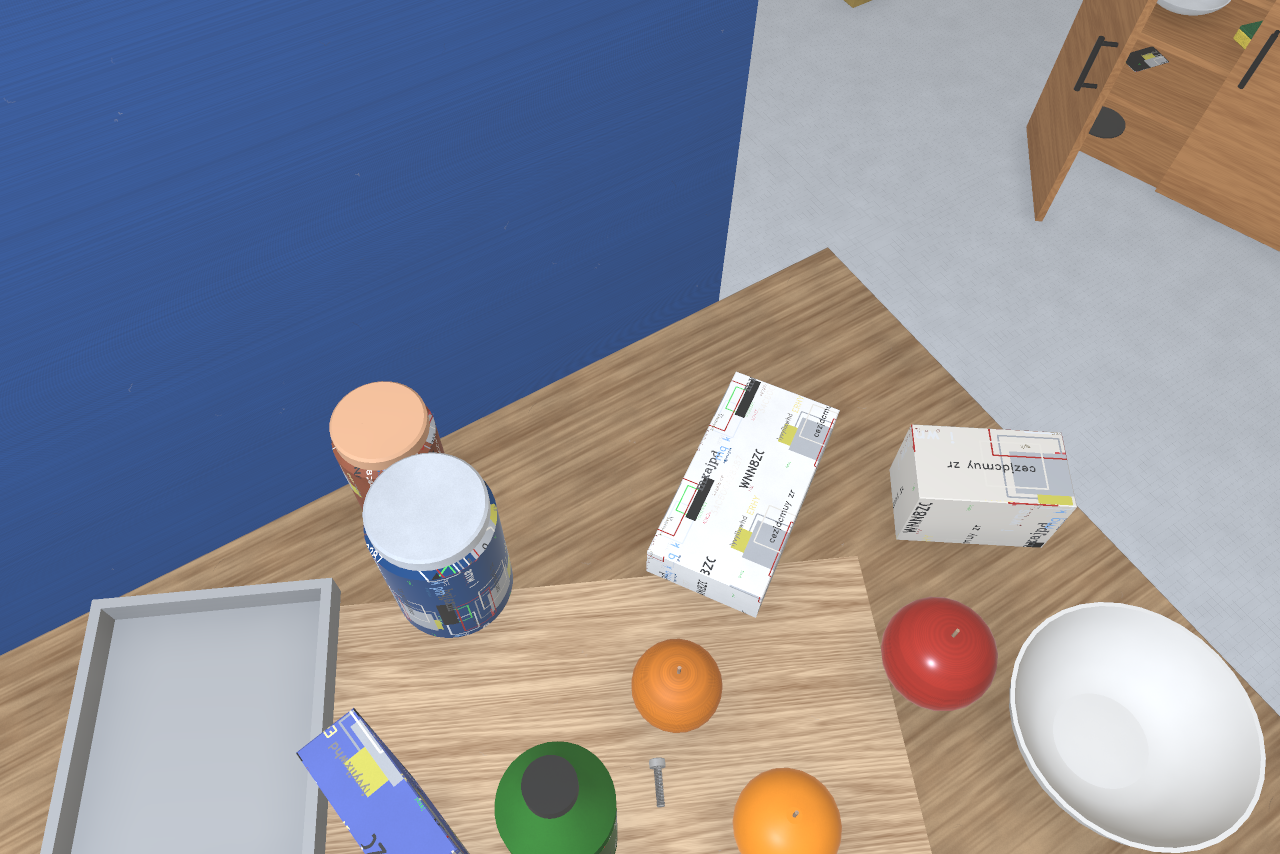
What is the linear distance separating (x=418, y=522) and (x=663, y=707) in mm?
206

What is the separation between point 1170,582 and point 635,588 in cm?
113.6

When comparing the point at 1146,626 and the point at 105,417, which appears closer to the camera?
the point at 1146,626

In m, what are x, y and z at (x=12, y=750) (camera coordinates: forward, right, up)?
(0.677, -0.443, -0.228)

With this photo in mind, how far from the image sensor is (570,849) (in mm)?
527

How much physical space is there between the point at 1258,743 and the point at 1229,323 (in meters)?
1.397

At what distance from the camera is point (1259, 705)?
0.707 meters

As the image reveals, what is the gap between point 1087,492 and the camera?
1590 millimetres

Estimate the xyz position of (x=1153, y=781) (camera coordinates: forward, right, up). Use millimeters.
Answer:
(672, 360, -248)

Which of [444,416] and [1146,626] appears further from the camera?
[444,416]

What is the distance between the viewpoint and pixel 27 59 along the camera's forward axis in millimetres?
577

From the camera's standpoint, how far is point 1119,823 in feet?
2.113

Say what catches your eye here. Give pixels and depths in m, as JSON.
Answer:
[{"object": "box", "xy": [742, 494], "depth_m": 0.749}]

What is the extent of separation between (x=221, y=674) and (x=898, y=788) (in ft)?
1.624

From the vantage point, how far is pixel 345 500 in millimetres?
785

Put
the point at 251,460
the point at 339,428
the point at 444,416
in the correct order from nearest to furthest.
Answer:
1. the point at 339,428
2. the point at 251,460
3. the point at 444,416

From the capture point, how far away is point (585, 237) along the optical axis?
3.260ft

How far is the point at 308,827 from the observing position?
0.628m
